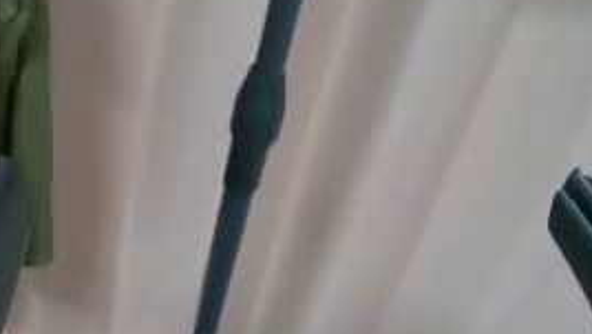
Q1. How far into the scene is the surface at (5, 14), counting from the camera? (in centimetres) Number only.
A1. 56.8

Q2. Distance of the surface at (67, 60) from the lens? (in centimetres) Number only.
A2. 71.6

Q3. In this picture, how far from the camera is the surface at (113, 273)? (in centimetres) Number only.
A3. 92.2

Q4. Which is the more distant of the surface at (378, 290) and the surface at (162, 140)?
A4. surface at (378, 290)

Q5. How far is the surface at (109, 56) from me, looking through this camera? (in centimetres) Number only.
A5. 71.4

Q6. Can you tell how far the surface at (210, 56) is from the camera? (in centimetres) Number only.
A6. 71.0

